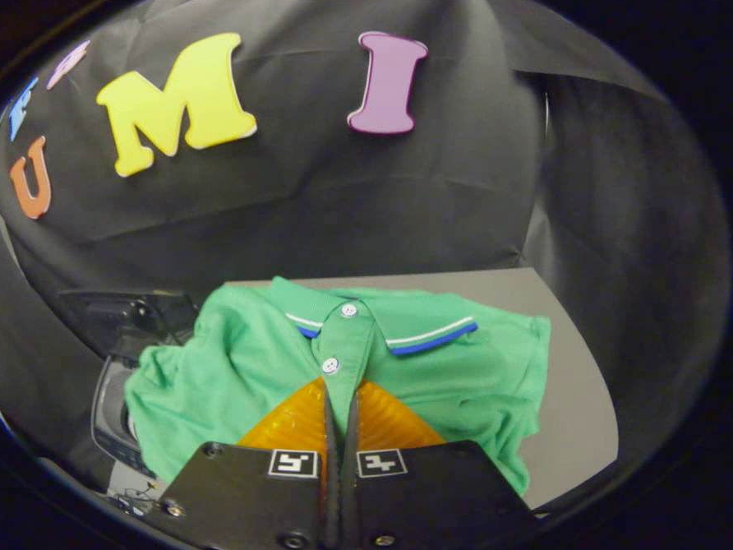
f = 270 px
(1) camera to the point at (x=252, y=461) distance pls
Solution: Depth: 5.6 cm.
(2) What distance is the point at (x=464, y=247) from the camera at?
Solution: Somewhere near 62.0 cm.
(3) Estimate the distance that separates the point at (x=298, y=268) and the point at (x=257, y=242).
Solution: The distance is about 13.2 cm.
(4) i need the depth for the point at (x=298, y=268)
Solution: Estimated at 66.6 cm.
